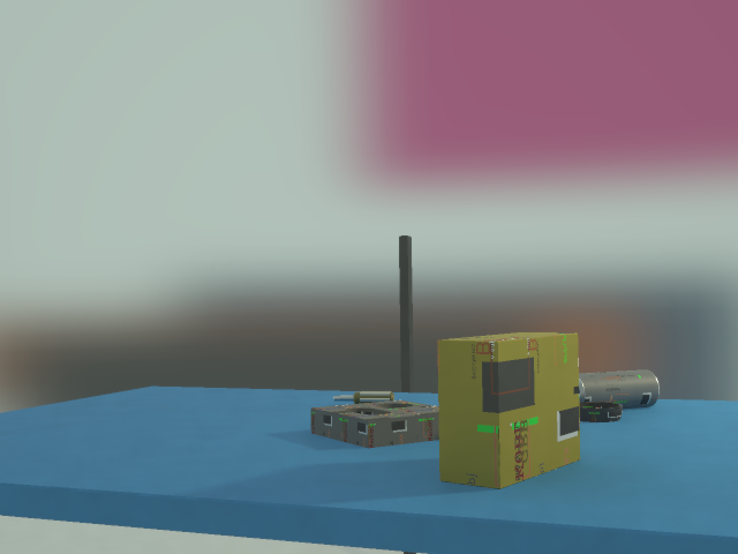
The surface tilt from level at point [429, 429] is 90 degrees.
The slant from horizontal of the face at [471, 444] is 90 degrees.
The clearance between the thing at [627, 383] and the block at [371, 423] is 24.4 centimeters.
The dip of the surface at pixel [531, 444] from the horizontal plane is 90 degrees.
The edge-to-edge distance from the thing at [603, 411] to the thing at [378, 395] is 27.8 centimeters.
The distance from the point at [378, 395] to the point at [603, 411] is 35.2 centimeters.
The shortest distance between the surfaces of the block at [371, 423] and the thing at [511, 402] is 12.9 centimeters.
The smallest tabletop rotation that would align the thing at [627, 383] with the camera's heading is 68 degrees.
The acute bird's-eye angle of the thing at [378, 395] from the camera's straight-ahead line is 82 degrees.
